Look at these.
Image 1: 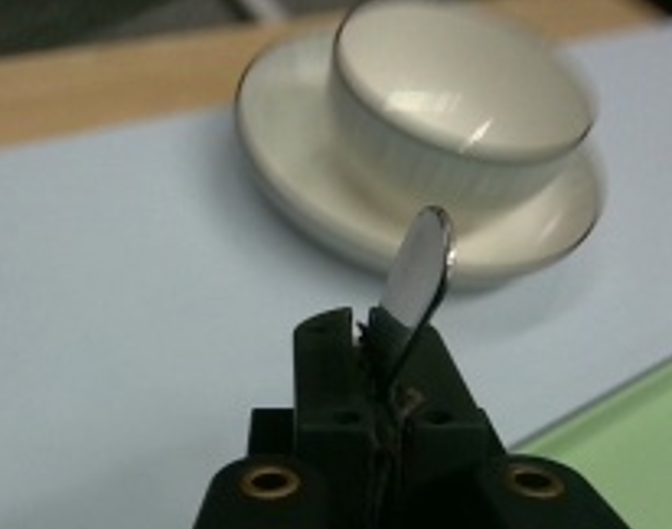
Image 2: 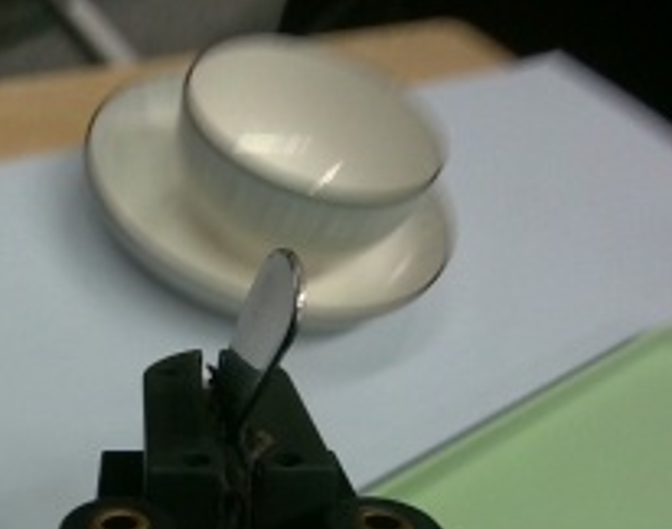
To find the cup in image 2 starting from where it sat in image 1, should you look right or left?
Left

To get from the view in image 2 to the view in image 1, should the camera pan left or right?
Left

